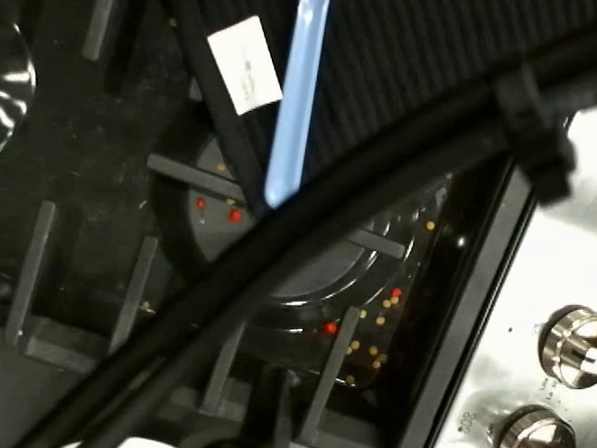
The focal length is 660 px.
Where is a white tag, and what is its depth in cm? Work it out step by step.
Position in the image: (237, 44)
Opposite edges: (221, 75), (270, 56)
Size in the image = √((270 − 221)² + (75 − 56)²) = 53 px
True size ≈ 2.8 cm
Distance from the camera = focal length × true size ÷ size in the image = 660 × 2.8 ÷ 53 = 34.9 cm
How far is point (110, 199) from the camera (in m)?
0.426
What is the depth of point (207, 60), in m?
0.338
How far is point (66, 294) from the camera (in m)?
0.434
